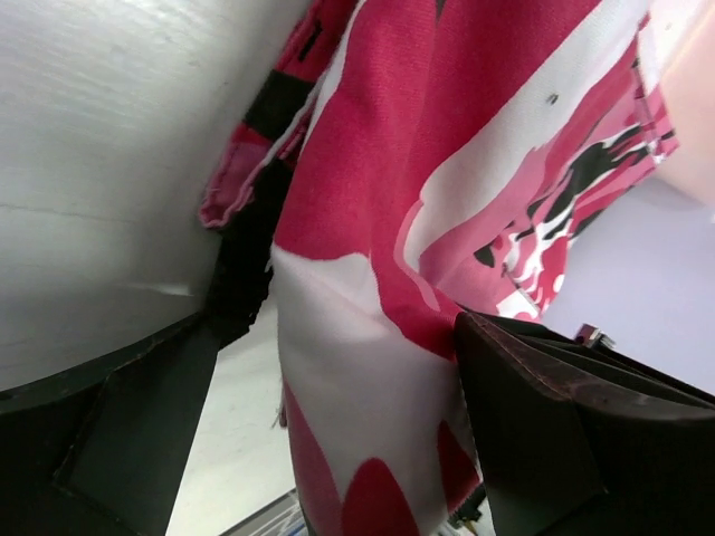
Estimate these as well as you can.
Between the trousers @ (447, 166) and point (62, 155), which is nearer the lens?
point (62, 155)
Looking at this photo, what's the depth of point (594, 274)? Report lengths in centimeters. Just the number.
78.2
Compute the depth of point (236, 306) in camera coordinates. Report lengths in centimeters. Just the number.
15.4
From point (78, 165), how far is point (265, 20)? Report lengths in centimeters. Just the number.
5.5
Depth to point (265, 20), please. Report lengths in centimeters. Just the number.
10.5
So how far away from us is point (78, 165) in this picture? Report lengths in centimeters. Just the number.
9.3
